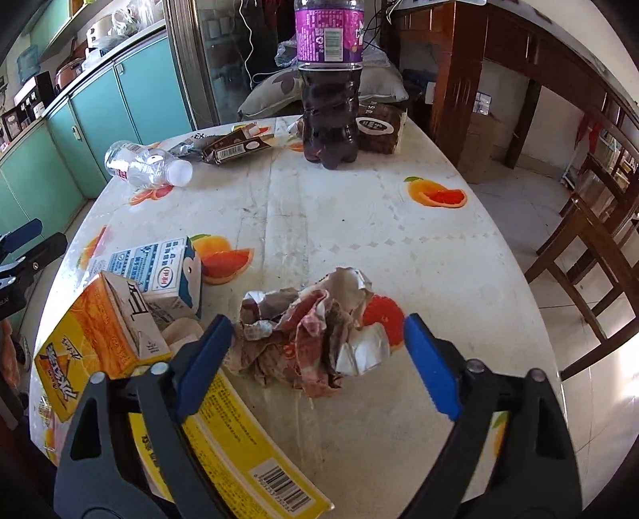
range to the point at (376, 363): 3.8 inches
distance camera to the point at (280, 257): 7.5 inches
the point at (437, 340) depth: 3.4 inches
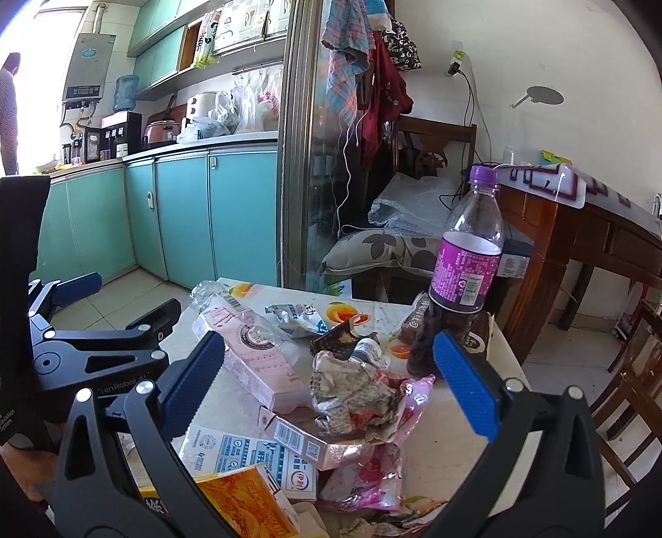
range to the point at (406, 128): 40.0 inches
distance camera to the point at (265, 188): 32.7 inches
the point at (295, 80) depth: 17.9 inches
